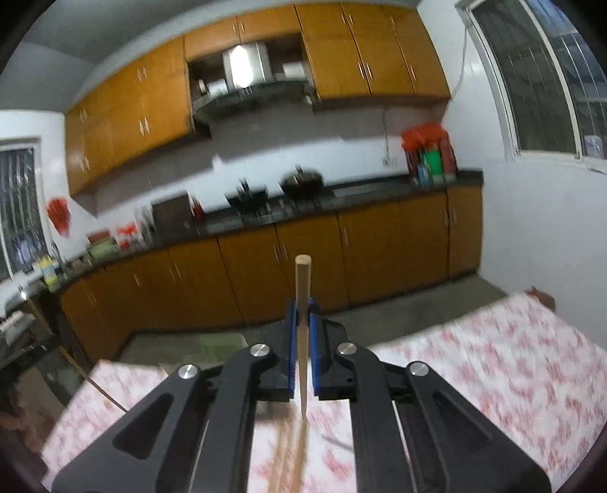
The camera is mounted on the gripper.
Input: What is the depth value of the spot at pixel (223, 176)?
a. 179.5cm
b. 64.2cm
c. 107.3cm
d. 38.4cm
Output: a
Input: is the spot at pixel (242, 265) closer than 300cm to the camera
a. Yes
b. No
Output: a
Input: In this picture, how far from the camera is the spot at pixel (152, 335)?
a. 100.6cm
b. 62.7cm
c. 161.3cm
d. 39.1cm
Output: c
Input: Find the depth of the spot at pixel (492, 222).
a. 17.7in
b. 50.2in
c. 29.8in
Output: b
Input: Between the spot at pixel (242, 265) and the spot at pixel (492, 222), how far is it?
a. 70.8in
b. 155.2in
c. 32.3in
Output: a
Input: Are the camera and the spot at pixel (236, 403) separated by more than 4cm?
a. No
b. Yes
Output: b
